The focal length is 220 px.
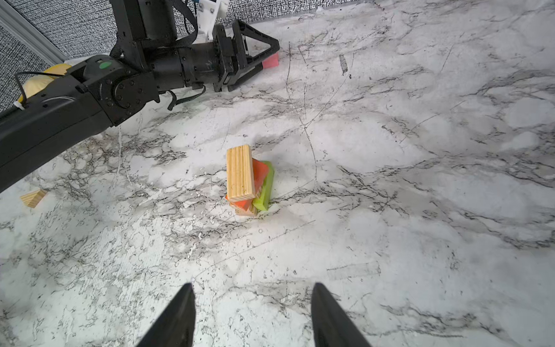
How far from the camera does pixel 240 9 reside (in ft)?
1.68

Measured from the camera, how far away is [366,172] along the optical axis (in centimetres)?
31.7

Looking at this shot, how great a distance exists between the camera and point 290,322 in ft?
0.87

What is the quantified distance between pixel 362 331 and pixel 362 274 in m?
0.05

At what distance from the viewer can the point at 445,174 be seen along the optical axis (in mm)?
299

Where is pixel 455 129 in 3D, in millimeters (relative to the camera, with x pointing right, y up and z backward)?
(230, 55, -318)

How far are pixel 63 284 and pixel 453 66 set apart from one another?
2.238 ft

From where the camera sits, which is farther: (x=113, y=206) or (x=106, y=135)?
(x=106, y=135)

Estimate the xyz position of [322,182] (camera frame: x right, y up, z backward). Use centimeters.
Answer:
(6.1, -1.1, -32.3)

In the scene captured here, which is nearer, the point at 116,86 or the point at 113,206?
the point at 116,86

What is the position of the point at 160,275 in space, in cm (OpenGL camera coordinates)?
(-17.0, -13.8, -31.1)

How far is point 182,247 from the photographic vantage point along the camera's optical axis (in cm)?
32.2

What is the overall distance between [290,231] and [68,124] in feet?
0.98

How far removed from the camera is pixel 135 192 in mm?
377

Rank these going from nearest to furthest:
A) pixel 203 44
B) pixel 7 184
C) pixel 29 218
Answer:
pixel 7 184
pixel 203 44
pixel 29 218

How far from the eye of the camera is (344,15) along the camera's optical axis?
17.50 inches

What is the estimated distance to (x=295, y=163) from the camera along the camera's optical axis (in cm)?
34.1

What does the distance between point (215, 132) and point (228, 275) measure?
0.22 metres

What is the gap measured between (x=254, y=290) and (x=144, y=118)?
391 mm

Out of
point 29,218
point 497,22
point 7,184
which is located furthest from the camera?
point 29,218

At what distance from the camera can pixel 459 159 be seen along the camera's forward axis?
0.30m

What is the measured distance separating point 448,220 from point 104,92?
16.96 inches
